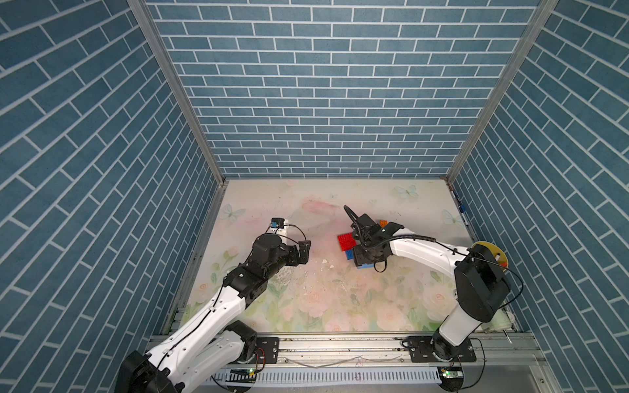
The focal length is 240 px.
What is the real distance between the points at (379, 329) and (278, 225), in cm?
48.3
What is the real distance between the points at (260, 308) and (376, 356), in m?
0.408
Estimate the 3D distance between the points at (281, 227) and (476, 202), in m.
0.887
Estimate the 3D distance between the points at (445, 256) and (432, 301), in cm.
43.5
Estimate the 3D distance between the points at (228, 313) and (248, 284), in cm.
7.2
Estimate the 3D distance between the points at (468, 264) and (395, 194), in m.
0.696
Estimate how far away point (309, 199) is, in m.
1.147
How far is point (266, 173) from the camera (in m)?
1.253
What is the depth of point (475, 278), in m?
0.461
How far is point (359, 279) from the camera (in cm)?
90.4
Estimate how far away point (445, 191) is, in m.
1.211
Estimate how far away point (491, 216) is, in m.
0.982
